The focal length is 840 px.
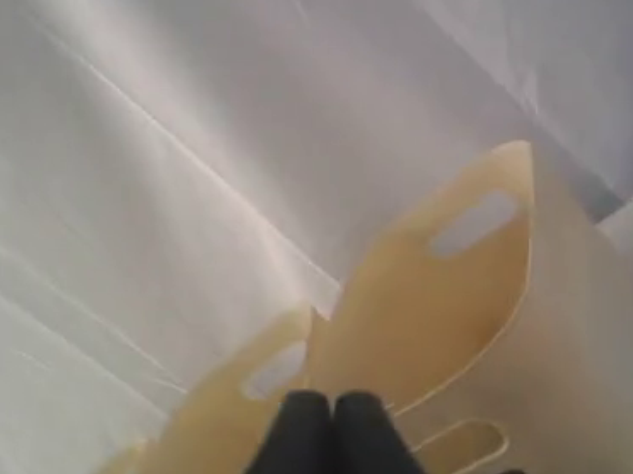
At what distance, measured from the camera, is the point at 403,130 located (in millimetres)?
755

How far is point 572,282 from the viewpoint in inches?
17.77

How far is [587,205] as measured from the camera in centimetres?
77.8

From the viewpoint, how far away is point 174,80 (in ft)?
2.445

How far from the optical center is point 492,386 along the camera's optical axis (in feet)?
1.174

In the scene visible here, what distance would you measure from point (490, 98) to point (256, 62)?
0.679 ft

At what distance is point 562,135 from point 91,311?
1.597 ft

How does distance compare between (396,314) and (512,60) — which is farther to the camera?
(512,60)

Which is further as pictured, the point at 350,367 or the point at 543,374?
the point at 350,367

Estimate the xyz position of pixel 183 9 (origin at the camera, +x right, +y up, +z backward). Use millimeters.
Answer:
(-113, 194, -714)

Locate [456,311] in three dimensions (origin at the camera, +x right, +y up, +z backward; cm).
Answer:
(10.2, -5.4, -61.6)

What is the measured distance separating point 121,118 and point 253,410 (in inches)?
11.31

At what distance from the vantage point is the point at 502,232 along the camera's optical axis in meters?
0.570

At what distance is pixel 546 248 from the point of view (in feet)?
1.419

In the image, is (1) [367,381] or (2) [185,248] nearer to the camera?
(1) [367,381]

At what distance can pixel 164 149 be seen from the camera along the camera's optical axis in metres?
0.774

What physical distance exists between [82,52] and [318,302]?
1.063 ft

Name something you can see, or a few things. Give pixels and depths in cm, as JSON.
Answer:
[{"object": "square bin", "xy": [569, 370], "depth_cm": 38.6}]
